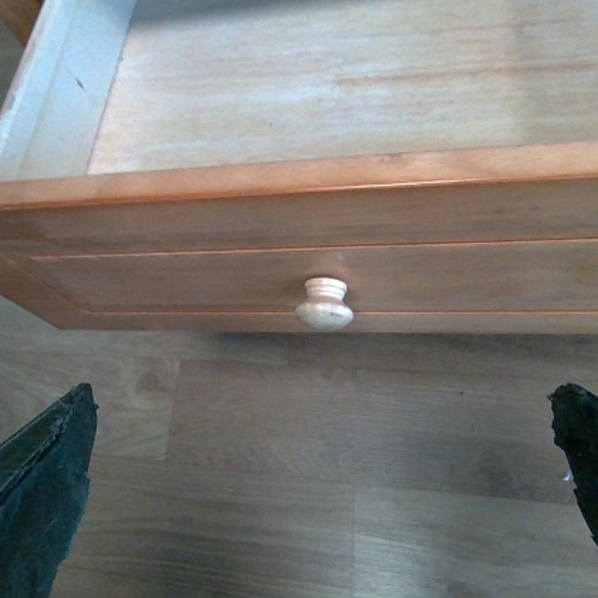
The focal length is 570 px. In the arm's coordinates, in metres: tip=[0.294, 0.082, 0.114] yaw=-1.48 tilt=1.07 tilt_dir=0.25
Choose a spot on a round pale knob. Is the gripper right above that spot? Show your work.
Round pale knob: pixel (323, 313)
Going straight down, the gripper lands at: (419, 556)
Gap right in the picture ≈ -0.017 m
Gap up in the picture ≈ 0.074 m
Picture right, in the arm's axes = (cos(yaw), sin(yaw)) = (cos(-1.48), sin(-1.48)) = (0.091, -0.996)
Picture up, in the arm's axes = (-sin(yaw), cos(yaw)) = (0.996, 0.091)
Move = gap right × picture right + gap up × picture up = -0.017 × (0.091, -0.996) + 0.074 × (0.996, 0.091) = (0.072, 0.024) m
Target = tip + move = (0.294, 0.082) + (0.072, 0.024) = (0.366, 0.106) m
Distance to move = √(0.072² + 0.024²) = 0.076 m
Lined up (within 0.02 m)? 0.076 ≥ 0.02, so no
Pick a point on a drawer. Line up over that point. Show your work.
Drawer: pixel (453, 121)
Going straight down, the gripper lands at: (419, 556)
Gap right in the picture ≈ 0.054 m
Gap up in the picture ≈ 0.201 m
Picture right, in the arm's axes = (cos(yaw), sin(yaw)) = (cos(-1.48), sin(-1.48)) = (0.091, -0.996)
Picture up, in the arm's axes = (-sin(yaw), cos(yaw)) = (0.996, 0.091)
Move = gap right × picture right + gap up × picture up = 0.054 × (0.091, -0.996) + 0.201 × (0.996, 0.091) = (0.205, -0.035) m
Target = tip + move = (0.294, 0.082) + (0.205, -0.035) = (0.499, 0.047) m
Distance to move = √(0.205² + (-0.035)²) = 0.208 m
Lined up before the move (within 0.02 m)? 0.208 ≥ 0.02, so no
